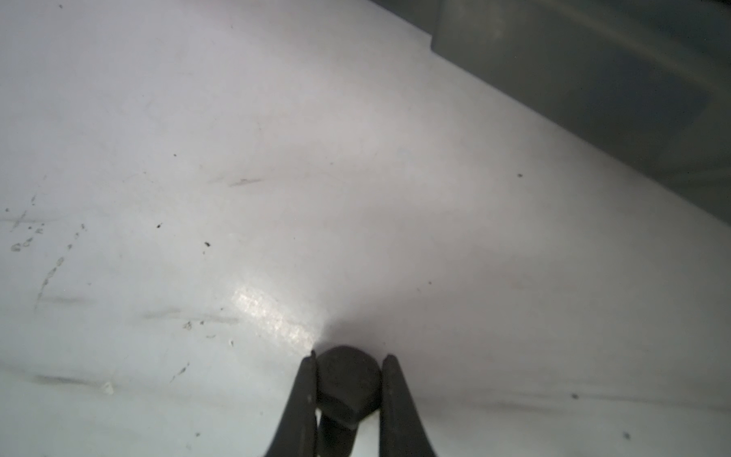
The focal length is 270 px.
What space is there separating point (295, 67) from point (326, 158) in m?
0.033

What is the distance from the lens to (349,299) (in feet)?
0.337

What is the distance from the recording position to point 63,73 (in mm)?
105

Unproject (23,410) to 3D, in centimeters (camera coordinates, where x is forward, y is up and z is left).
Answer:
(12.2, -8.1, 16.3)

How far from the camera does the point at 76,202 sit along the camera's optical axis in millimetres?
110

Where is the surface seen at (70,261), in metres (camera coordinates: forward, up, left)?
(0.113, -0.014, 0.132)

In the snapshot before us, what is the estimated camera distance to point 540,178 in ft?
0.304

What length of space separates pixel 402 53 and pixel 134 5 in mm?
110

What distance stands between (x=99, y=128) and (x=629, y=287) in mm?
204

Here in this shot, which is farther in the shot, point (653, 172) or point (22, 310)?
point (22, 310)

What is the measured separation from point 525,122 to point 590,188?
0.028 m

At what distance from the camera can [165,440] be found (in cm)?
11.6

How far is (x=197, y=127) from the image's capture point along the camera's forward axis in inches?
4.00

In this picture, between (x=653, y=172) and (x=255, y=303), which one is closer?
(x=653, y=172)

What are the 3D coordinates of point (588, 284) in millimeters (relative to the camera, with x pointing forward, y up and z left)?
(94, -17, -72)

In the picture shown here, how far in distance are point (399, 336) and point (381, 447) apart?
0.031 metres

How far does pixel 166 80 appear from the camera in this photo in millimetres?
101

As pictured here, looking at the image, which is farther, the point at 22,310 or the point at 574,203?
the point at 22,310

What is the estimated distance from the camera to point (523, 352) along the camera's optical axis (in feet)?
0.323

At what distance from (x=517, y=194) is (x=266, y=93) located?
95 mm

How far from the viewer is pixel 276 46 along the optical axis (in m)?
0.096
